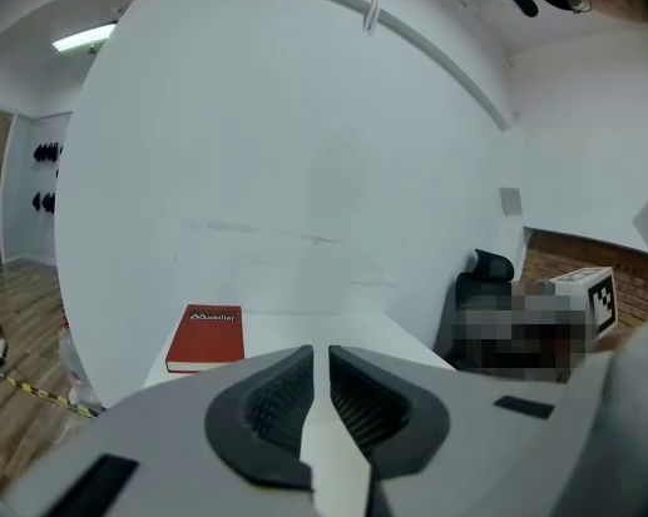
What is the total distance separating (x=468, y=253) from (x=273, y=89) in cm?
124.0

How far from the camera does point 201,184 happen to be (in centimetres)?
46.5

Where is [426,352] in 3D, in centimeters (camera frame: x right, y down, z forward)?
(34.5, 31.7, 55.5)

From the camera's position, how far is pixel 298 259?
621 millimetres

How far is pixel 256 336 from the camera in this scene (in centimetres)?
49.6

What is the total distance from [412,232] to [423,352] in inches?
19.01

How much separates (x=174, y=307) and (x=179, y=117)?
58.7cm

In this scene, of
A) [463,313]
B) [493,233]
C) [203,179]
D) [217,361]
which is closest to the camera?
[217,361]

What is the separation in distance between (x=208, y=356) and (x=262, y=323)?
0.756 feet

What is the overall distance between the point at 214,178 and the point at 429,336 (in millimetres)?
1287

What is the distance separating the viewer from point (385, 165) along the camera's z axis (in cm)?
65.6

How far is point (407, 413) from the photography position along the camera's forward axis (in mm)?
48

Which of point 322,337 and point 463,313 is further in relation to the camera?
point 463,313

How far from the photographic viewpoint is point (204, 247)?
1.664ft

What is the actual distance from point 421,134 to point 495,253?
1093 mm

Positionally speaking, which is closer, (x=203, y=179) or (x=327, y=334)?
(x=203, y=179)

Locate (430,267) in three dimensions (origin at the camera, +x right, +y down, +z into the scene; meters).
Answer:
(0.525, 0.044, 0.864)

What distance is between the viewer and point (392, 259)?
762 millimetres

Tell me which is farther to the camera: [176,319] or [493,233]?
[493,233]

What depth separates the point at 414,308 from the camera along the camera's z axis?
0.887 meters

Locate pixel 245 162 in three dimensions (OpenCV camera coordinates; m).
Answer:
(-0.231, -0.284, 0.494)

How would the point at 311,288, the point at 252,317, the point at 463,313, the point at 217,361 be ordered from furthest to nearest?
the point at 463,313 → the point at 311,288 → the point at 252,317 → the point at 217,361

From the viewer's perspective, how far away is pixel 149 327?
48.1cm
